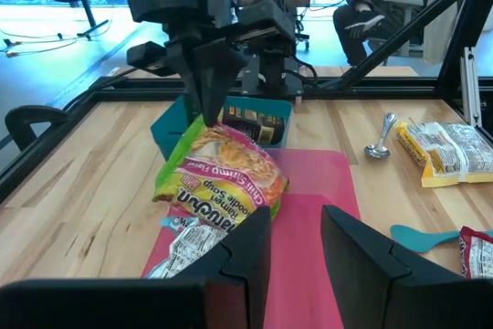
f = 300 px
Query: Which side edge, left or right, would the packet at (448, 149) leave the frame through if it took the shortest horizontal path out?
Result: right
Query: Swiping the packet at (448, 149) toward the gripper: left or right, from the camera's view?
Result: left
